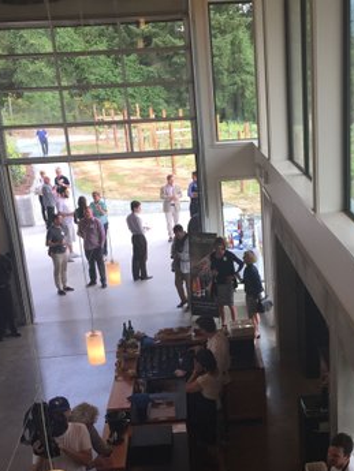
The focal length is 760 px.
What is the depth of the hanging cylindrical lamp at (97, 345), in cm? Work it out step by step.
Edge pixels: (94, 330), (98, 365)
Actual span ≈ 37.0 cm
Apparent span = √((98 - 94)² + (365 - 330)²) = 35 px
Distance from the camera = focal length × actual span / apparent span = 760 × 37.0 / 35 = 803.4 cm
